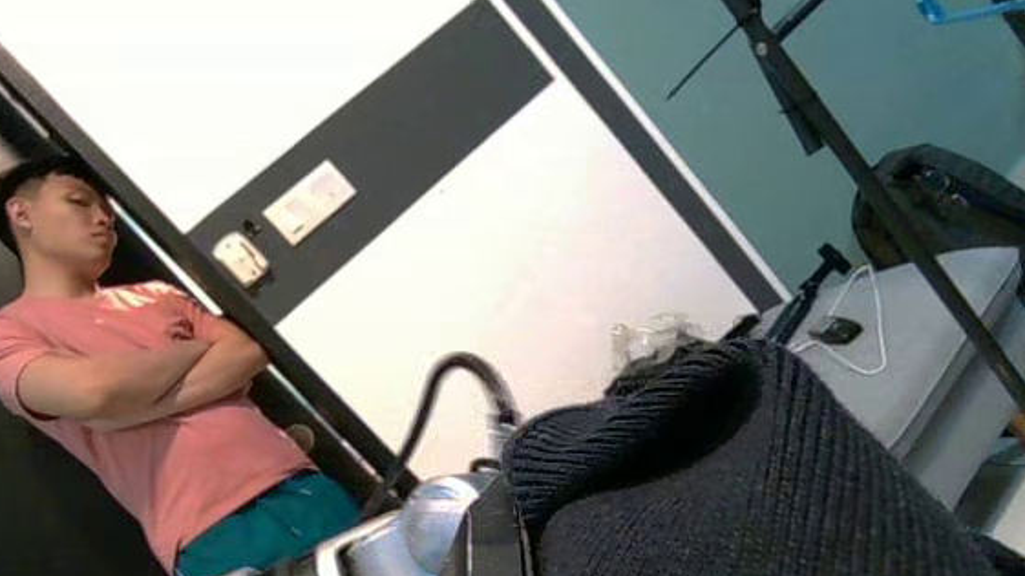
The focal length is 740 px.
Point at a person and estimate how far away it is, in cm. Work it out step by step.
Pixel: (161, 428)
Edges: (70, 452), (212, 315)
Size in the image = √((212 - 70)² + (452 - 315)²) = 197 px
True size ≈ 32.9 cm
Distance = focal length × true size / size in the image = 740 × 32.9 / 197 = 123.6 cm
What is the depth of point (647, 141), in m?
1.540
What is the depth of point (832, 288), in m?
1.362
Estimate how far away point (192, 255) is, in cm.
130.3
